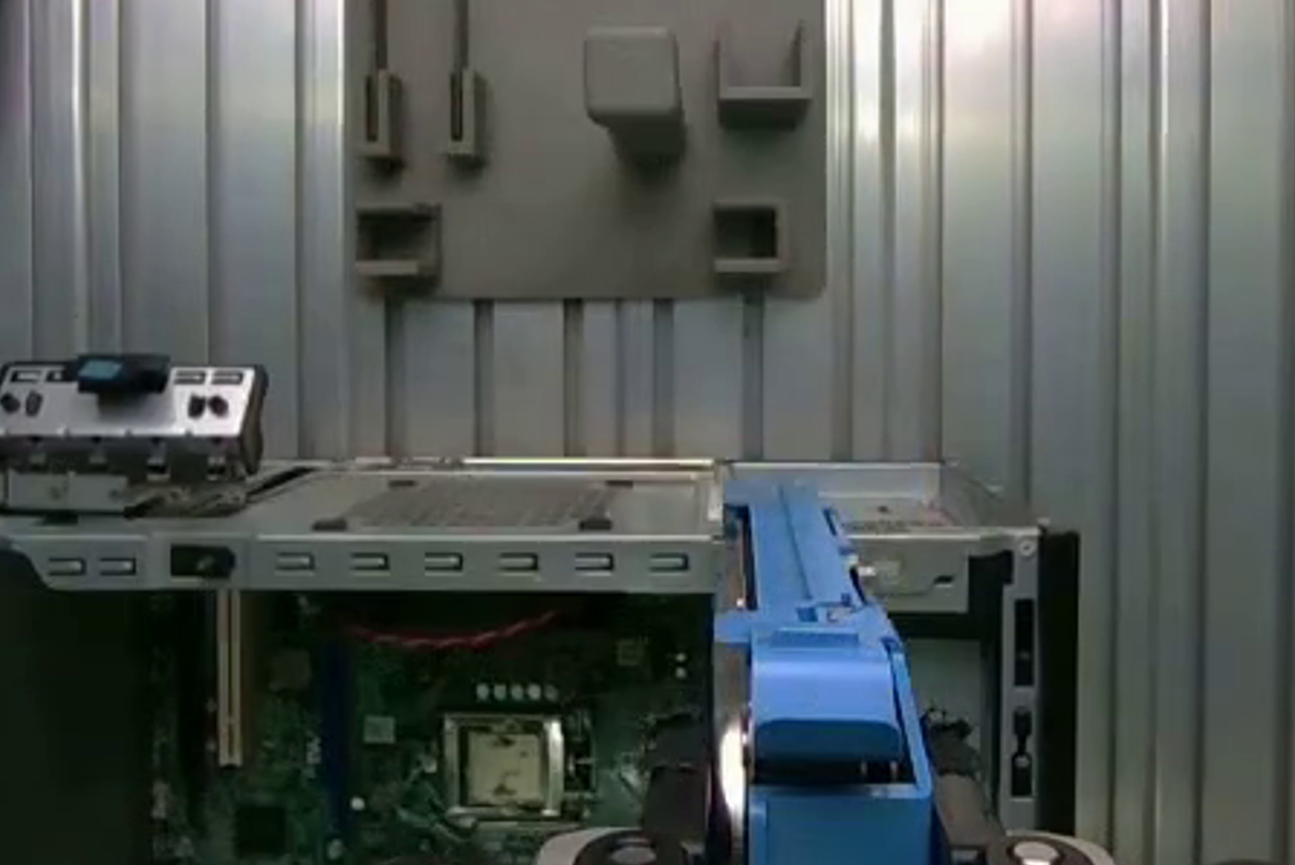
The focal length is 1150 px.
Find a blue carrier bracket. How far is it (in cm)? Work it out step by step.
Pixel: (836, 811)
Edge pixels: (752, 754), (919, 739)
Apparent span = sqrt((919 - 752)^2 + (754 - 739)^2) = 168 px
Actual span: about 2.1 cm
Depth = focal length * actual span / apparent span = 1150 * 2.1 / 168 = 14.4 cm
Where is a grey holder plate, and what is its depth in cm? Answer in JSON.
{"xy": [562, 186], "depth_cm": 50.1}
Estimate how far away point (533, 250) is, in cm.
50.2
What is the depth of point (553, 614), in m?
0.489
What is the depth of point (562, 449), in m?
0.507
